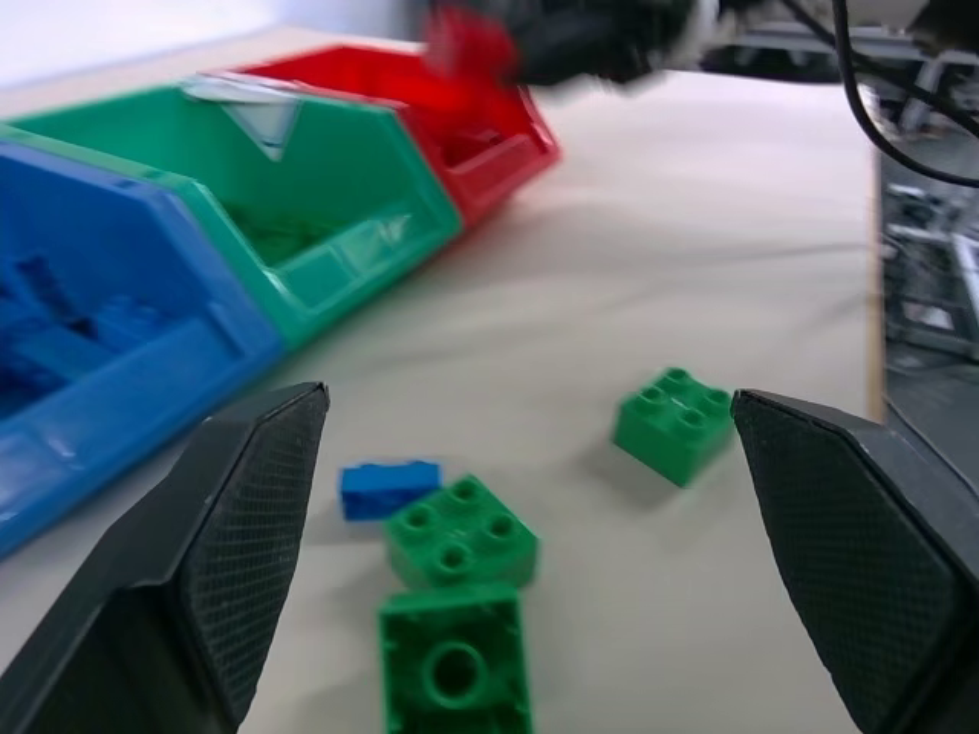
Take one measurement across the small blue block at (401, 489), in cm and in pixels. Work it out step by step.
Physical size ≈ 3.0 cm
Opposite edges: (340, 494), (437, 487)
Size in the image = √((437 - 340)² + (494 - 487)²) = 97 px
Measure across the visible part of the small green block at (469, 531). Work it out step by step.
Physical size ≈ 4.0 cm
Opposite edges: (384, 533), (530, 530)
Size in the image = √((530 - 384)² + (533 - 530)²) = 146 px
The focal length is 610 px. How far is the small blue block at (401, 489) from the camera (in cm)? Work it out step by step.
Depth = focal length × physical size / size in the image = 610 × 3.0 / 97 = 18.9 cm
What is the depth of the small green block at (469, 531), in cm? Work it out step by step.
Depth = focal length × physical size / size in the image = 610 × 4.0 / 146 = 16.7 cm
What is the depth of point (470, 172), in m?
0.316
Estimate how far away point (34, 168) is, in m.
0.220
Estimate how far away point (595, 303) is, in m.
0.291
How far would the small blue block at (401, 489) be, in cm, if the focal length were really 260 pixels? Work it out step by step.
Depth = focal length × physical size / size in the image = 260 × 3.0 / 97 = 8.0 cm
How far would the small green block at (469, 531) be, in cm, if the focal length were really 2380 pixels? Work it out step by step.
Depth = focal length × physical size / size in the image = 2380 × 4.0 / 146 = 65.2 cm
